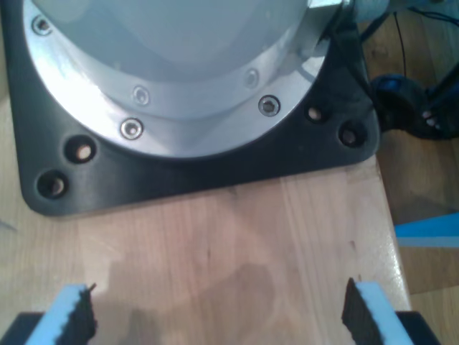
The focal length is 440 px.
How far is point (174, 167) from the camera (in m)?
0.181
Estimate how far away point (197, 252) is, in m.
0.180
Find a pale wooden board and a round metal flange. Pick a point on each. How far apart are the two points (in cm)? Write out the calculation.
Pale wooden board: at (229, 236), depth ≈ 18.2 cm
Round metal flange: at (179, 100), depth ≈ 15.4 cm
Gap across the image ≈ 5.5 cm
Depth gap = 18.2 - 15.4 = 2.8 cm
Total distance = √(gap across the image² + depth gap²) = √(5.5² + 2.8²) = 6.2 cm
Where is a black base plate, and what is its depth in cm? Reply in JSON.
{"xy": [215, 162], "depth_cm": 18.2}
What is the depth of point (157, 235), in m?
0.180
